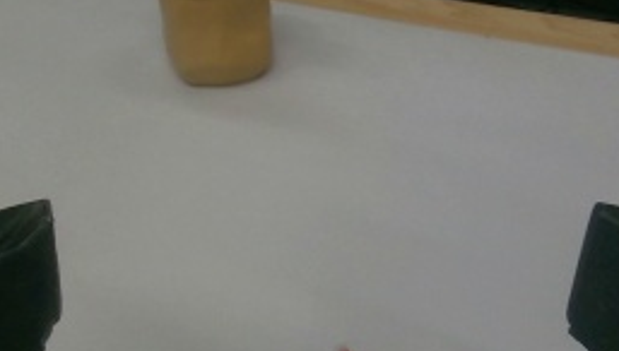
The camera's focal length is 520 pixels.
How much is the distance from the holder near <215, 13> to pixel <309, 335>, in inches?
7.6
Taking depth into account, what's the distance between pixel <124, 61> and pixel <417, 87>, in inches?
7.9
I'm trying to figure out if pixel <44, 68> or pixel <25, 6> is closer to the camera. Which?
pixel <44, 68>
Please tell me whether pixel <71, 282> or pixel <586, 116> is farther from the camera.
pixel <586, 116>
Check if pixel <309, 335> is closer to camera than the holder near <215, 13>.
yep
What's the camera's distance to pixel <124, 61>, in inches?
14.2
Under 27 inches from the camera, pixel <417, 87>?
yep
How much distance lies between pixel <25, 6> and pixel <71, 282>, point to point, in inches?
12.5
